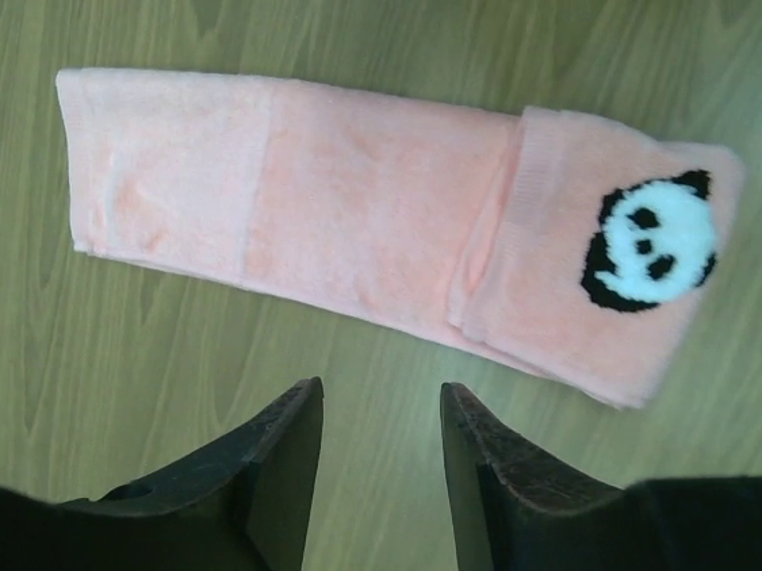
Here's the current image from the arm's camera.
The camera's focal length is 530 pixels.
[request] How far does the hand need to go straight ahead to be even with the pink towel at 542,242? Tell me briefly.
[reply] Around 12.1 cm forward.
[request] How far should the hand move laterally to line up with the pink towel at 542,242? Tell me briefly.
[reply] 7.8 cm right, roughly.
